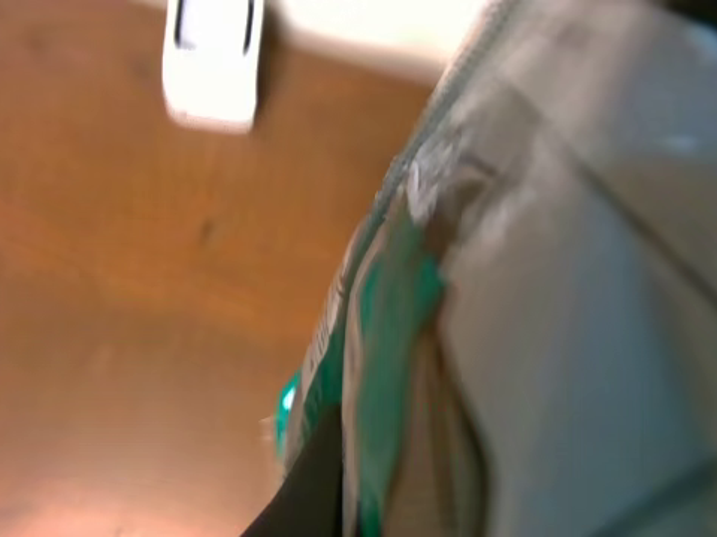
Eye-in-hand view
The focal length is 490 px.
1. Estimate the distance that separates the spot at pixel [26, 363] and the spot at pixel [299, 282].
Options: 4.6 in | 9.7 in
9.7 in
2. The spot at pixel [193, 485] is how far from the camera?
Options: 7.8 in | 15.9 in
15.9 in
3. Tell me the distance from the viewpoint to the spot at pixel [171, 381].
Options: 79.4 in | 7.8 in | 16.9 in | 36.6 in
16.9 in
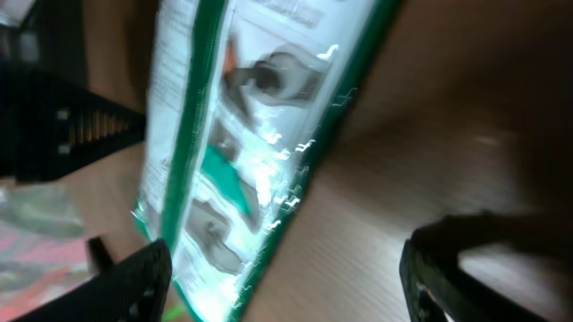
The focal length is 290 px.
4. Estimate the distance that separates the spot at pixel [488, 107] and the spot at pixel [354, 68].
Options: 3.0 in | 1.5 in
1.5 in
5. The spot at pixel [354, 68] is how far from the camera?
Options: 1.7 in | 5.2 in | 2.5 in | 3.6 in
3.6 in
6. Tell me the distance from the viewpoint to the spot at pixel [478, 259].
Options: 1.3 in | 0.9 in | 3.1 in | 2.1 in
3.1 in
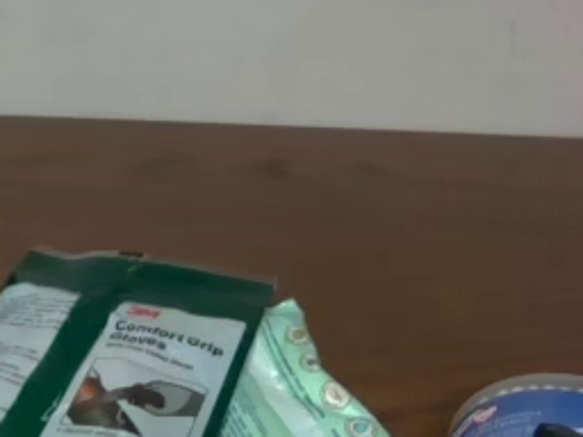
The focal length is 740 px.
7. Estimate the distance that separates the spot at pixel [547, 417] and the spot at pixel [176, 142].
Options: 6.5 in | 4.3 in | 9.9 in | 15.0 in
15.0 in
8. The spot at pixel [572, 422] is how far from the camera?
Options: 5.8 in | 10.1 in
10.1 in
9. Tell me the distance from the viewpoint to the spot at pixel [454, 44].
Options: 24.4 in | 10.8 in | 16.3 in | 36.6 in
24.4 in
